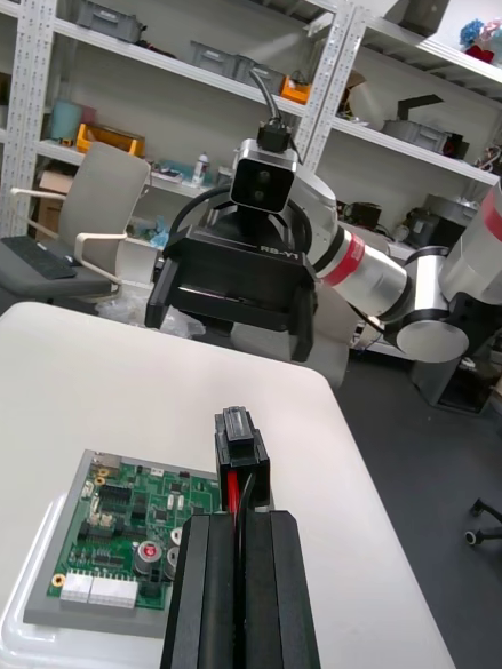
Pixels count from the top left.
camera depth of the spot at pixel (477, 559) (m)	1.70
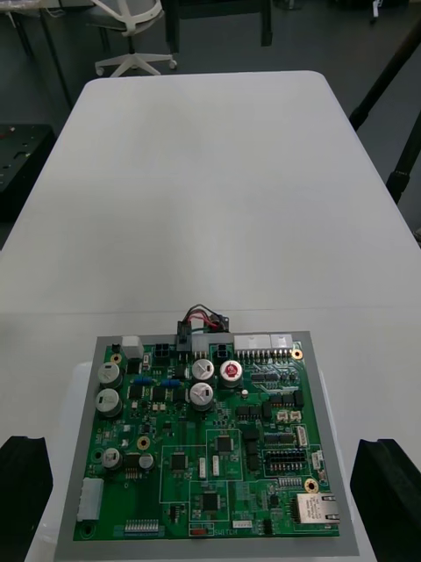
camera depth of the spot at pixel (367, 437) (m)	0.38
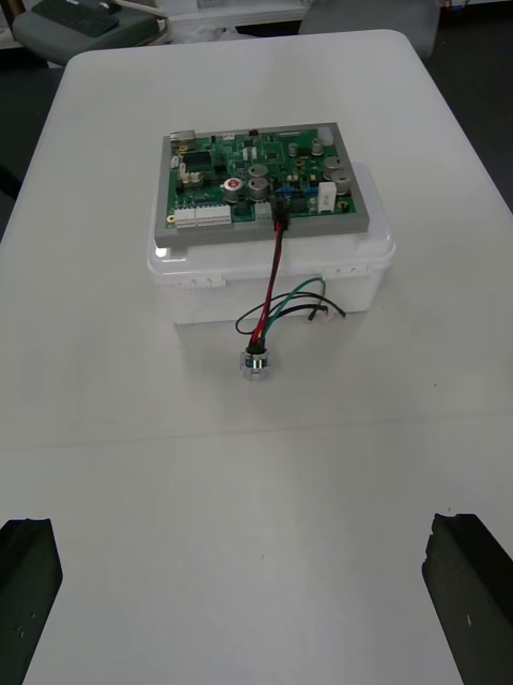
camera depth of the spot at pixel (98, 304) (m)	0.53
